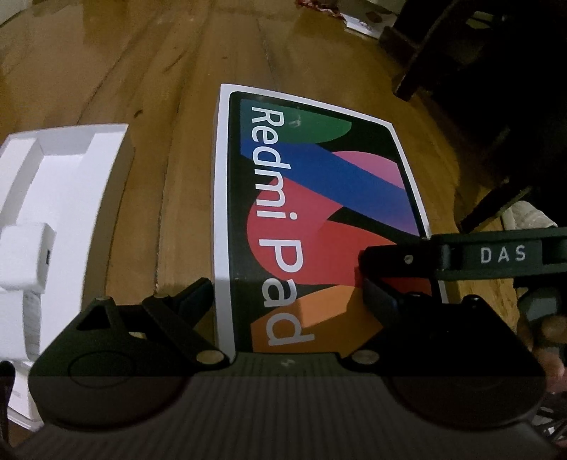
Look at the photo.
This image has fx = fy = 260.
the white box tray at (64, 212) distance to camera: 14.6 cm
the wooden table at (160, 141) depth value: 24.4 cm
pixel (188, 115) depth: 27.4 cm
